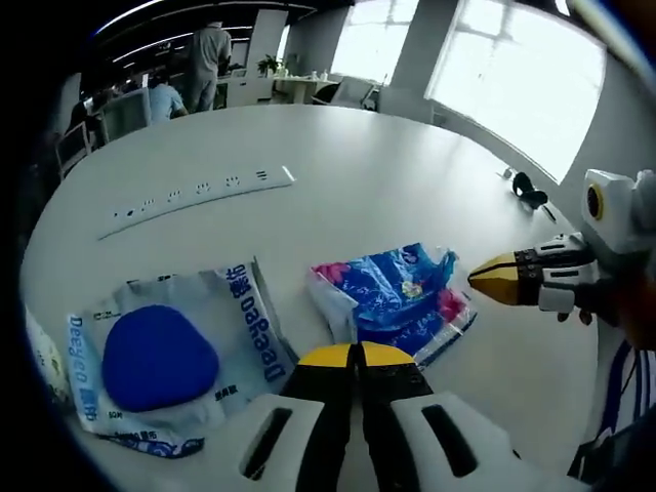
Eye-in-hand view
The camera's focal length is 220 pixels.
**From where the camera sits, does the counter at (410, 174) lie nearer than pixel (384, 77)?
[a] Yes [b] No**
a

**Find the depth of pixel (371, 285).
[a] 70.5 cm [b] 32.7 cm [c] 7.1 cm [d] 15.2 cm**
d

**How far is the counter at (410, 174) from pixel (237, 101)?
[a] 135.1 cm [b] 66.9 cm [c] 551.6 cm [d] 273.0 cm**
d

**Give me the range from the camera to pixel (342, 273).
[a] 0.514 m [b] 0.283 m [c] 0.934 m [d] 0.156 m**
d

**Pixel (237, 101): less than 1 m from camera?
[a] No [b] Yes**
a

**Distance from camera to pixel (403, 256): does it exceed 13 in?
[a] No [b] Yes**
a

